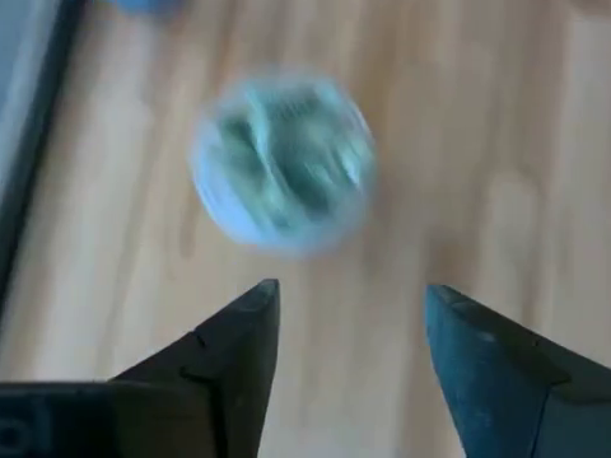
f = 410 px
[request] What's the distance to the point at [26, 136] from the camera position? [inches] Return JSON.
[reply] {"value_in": 13.5}
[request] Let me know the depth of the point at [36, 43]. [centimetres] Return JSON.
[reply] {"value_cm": 35.4}
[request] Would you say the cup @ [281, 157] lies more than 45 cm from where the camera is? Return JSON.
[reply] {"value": false}
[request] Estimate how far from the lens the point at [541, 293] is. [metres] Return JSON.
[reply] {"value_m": 0.285}
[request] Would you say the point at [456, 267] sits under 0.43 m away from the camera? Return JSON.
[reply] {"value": true}
